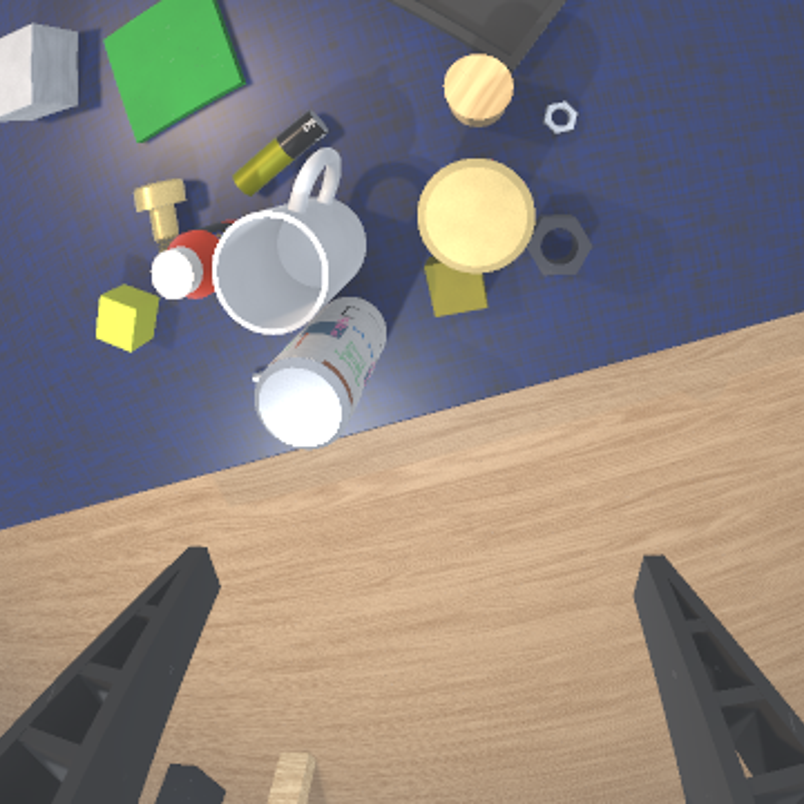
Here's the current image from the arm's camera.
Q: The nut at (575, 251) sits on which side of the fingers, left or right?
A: Horizontally, the nut at (575, 251) is offset from the gripper to the right.
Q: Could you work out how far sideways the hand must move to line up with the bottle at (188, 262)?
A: Lining my fingers up with the bottle at (188, 262) takes a sideways move of 15.2 cm to the left.
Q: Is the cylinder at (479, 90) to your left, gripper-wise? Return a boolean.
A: false
